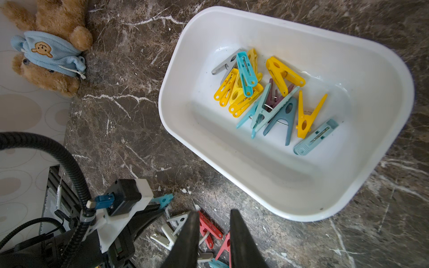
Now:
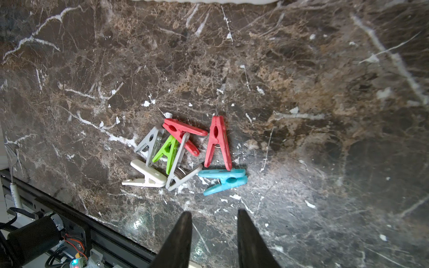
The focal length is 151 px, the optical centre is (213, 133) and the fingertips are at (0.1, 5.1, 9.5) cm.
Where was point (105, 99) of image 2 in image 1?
[154, 169]
